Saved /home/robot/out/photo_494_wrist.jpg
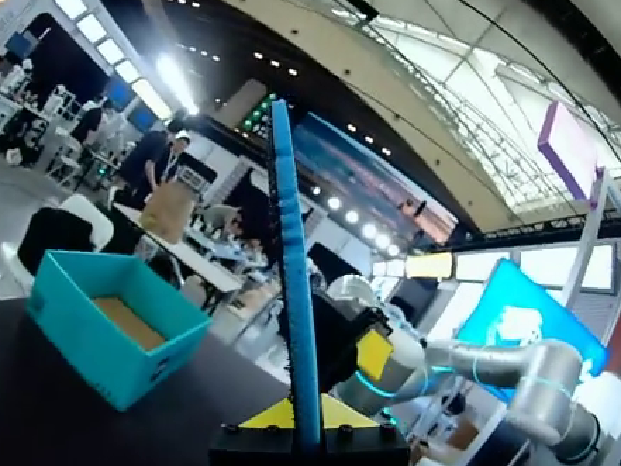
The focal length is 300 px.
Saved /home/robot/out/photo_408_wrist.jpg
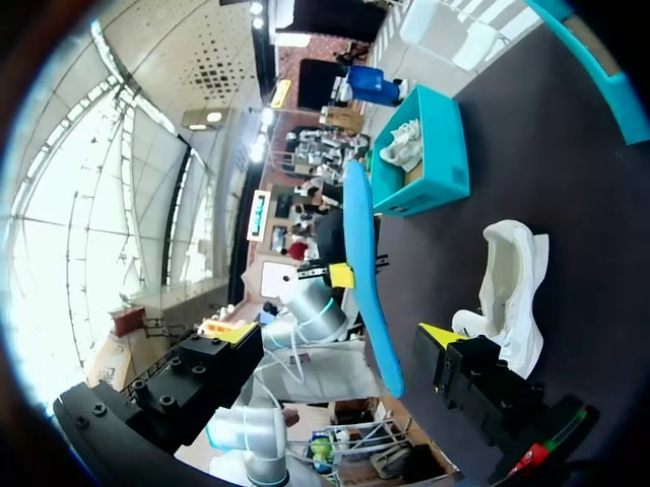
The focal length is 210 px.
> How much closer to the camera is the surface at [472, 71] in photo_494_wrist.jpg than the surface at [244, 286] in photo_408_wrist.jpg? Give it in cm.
317 cm
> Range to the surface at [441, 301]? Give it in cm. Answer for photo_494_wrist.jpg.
519 cm
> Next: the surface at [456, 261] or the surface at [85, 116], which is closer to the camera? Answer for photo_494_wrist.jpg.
the surface at [85, 116]
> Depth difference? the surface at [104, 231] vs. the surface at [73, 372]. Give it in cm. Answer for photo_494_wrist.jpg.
91 cm
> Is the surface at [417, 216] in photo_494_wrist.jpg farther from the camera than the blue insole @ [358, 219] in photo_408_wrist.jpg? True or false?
true
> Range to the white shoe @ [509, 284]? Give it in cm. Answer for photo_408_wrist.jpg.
27 cm
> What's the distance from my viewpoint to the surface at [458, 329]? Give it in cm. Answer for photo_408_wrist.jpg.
23 cm
